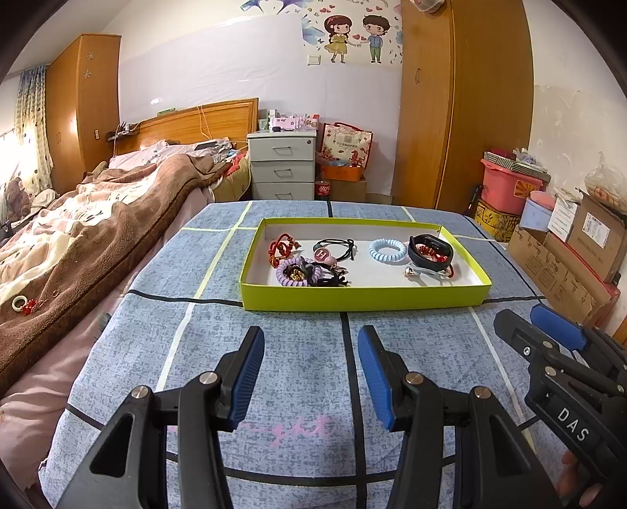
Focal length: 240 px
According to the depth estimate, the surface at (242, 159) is 130.8 centimeters from the camera.
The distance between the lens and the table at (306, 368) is 18.2 centimeters.
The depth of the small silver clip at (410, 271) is 27.0 centimeters.
